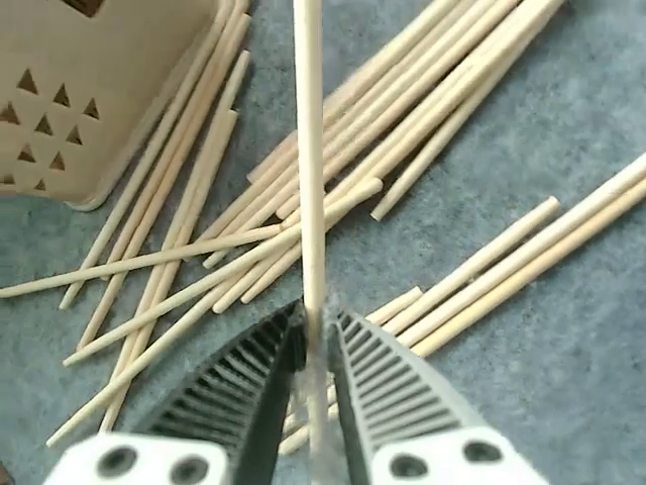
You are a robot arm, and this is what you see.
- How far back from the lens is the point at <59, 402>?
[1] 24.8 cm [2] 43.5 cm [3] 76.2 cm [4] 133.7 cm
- [1]
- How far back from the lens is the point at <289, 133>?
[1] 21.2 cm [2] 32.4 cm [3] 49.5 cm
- [1]
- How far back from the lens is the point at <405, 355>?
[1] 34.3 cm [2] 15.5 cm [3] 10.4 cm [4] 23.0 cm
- [3]
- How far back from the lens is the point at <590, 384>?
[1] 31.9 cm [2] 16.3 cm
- [2]
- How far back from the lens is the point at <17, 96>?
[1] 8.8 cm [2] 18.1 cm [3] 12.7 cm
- [2]
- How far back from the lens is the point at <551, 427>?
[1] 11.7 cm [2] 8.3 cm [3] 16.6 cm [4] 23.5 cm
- [3]
